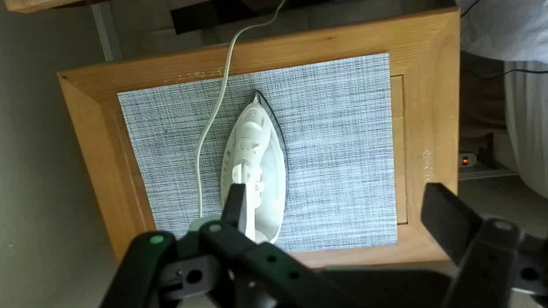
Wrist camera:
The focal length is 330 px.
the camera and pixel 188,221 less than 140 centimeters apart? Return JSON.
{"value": true}
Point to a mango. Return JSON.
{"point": null}
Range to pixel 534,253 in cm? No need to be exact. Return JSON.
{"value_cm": 11}
